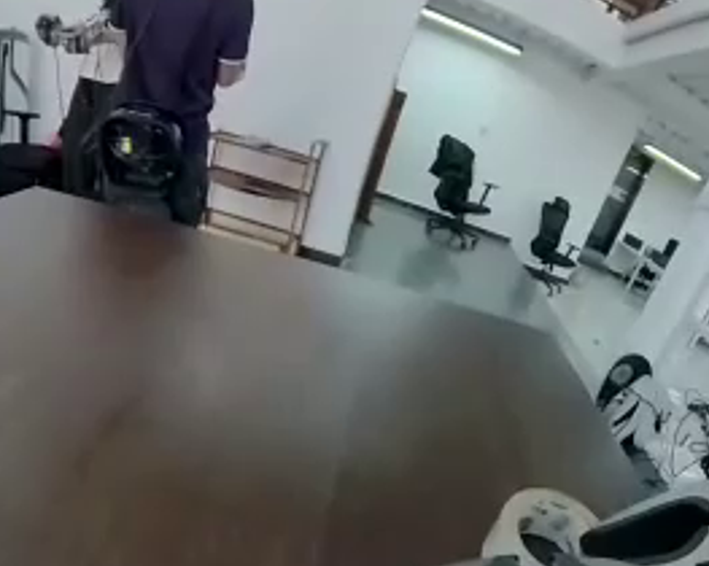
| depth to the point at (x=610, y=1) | 3.66 m |
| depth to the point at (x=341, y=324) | 0.64 m |
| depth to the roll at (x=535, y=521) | 0.31 m |
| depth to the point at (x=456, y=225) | 5.14 m |
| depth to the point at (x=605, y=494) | 0.38 m |
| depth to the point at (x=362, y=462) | 0.39 m |
